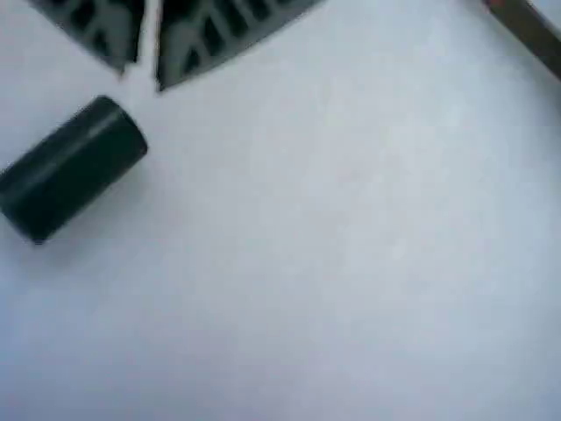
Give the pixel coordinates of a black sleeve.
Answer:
(71, 167)

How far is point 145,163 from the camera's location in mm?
255
